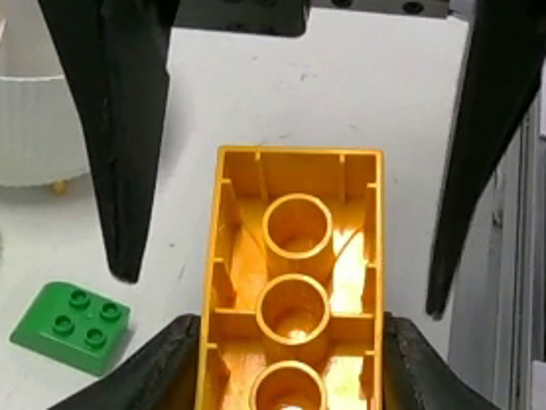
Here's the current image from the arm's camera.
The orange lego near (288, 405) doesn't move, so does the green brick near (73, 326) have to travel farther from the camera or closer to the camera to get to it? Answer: closer
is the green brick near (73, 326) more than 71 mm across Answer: no
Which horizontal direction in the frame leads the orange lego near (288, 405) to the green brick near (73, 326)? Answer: left
